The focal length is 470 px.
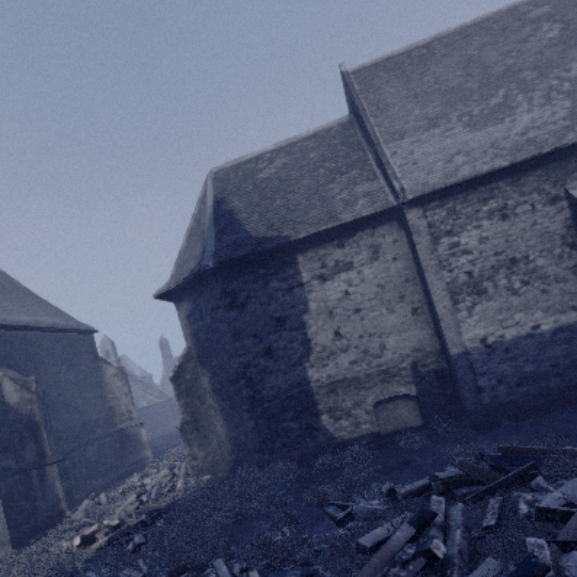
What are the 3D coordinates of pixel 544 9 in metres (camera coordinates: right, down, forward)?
(8.51, -9.28, 18.02)

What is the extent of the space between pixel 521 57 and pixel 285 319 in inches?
448

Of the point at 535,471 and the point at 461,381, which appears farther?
the point at 461,381

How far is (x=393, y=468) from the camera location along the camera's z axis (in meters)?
11.9

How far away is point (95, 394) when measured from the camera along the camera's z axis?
2122cm

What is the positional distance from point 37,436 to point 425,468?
12766 millimetres

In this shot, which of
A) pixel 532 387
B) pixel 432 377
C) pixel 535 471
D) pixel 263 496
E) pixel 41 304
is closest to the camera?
pixel 535 471

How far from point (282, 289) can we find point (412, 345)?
172 inches

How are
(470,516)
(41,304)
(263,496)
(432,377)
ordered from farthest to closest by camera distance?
1. (41,304)
2. (432,377)
3. (263,496)
4. (470,516)

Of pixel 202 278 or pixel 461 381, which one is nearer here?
pixel 461 381

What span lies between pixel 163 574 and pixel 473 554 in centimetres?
540

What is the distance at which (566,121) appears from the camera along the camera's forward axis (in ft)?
47.5

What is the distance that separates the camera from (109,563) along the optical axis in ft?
28.7

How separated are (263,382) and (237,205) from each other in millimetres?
6509

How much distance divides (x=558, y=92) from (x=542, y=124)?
5.20 ft

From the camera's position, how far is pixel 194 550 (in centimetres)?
863

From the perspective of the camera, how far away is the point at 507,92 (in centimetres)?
1607

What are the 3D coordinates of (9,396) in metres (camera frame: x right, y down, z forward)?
(-9.99, 3.85, 15.35)

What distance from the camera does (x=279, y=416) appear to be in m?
14.7

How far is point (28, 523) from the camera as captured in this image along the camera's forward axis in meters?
14.1

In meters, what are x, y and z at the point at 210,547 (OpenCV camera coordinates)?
(-1.54, 5.07, 8.45)

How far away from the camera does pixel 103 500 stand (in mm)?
15387
